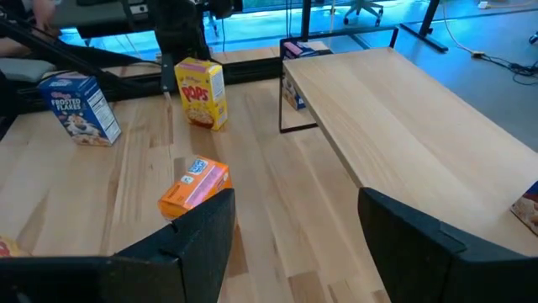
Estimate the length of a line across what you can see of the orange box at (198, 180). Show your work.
Real span ≈ 8.0 cm
Edges: (158, 203), (226, 165)
Span in pixels = √((226 − 158)² + (203 − 165)²) = 78 px
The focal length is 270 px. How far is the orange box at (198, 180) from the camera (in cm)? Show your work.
Depth = focal length × real span ÷ span in pixels = 270 × 8.0 ÷ 78 = 27.7 cm
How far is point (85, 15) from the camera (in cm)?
83.0
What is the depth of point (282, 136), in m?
0.527
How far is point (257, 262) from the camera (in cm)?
35.1
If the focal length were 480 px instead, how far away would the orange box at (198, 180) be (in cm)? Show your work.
Depth = focal length × real span ÷ span in pixels = 480 × 8.0 ÷ 78 = 49.2 cm
